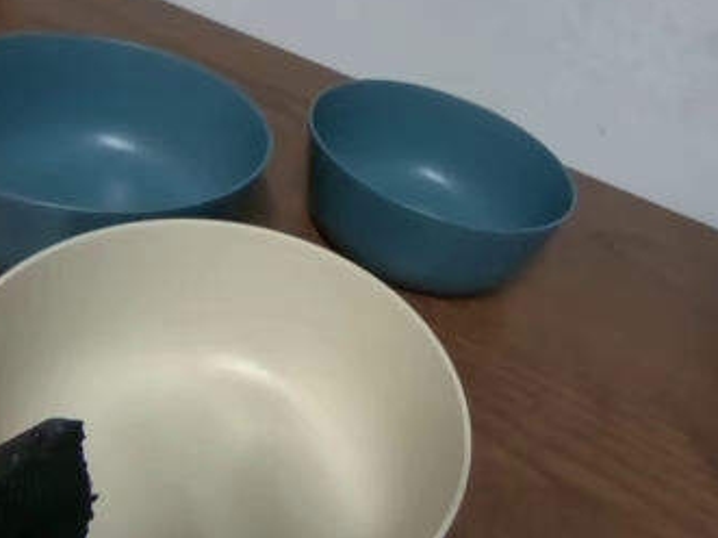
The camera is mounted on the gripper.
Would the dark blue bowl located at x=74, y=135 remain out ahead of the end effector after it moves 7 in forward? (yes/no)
Yes
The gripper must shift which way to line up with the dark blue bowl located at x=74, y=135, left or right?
Left
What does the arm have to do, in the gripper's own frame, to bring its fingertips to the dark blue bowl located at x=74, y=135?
7.6 in to the left, 2.8 in down, 12.1 in forward
